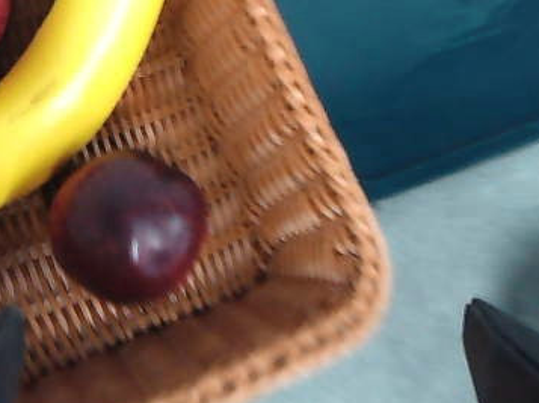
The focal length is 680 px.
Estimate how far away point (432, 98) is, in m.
0.369
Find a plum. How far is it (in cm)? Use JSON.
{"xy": [127, 225], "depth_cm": 24.8}
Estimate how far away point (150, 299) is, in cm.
25.8
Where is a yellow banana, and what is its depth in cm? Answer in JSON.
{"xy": [41, 67], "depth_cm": 28.0}
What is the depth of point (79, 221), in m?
0.252
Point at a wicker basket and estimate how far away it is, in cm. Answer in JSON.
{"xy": [274, 174], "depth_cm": 30.0}
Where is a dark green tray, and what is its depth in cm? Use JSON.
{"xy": [477, 21], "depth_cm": 39.1}
